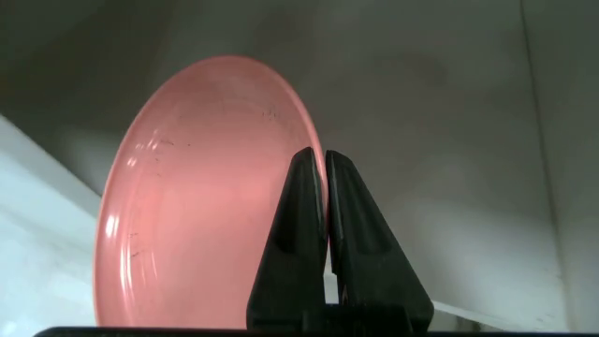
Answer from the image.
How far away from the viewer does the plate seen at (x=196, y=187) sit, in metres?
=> About 0.173 m.
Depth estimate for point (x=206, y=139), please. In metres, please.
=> Close to 0.169 m.
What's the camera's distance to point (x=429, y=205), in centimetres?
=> It's roughly 27.2 cm from the lens.
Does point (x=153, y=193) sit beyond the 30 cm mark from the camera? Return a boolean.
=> False
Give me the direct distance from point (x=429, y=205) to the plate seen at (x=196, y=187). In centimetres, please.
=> They're about 20.0 cm apart.
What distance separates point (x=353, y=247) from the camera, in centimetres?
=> The depth is 8.3 cm.
